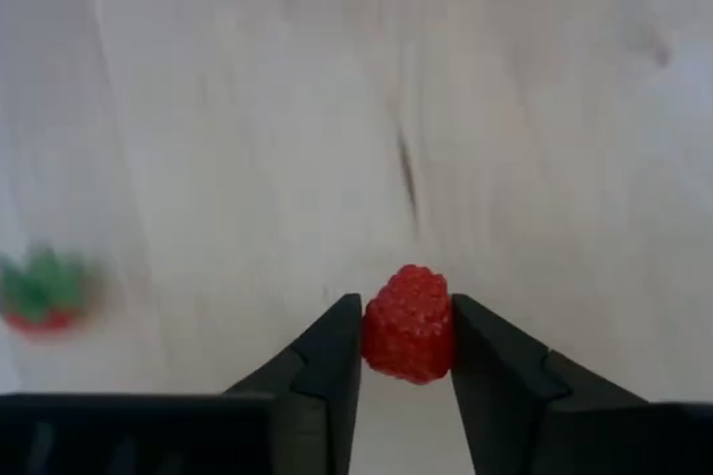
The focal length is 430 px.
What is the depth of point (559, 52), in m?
0.138
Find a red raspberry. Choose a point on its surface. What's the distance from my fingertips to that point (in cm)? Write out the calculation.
Where the fingertips would meet: pixel (406, 316), depth: about 11.0 cm
Red raspberry: pixel (408, 322), depth: about 8.7 cm
Forward = object depth - fingertip depth = 8.7 - 11.0 = -2.3 cm
Right of the fingertips: about -0.2 cm
Down from the fingertips: about -0.3 cm
Distance = sqrt(forward^2 + right^2 + down^2) = sqrt((-2.3)^2 + (-0.2)^2 + (-0.3)^2) = 2.3 cm
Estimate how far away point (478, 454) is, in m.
0.083
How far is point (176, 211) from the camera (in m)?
0.151
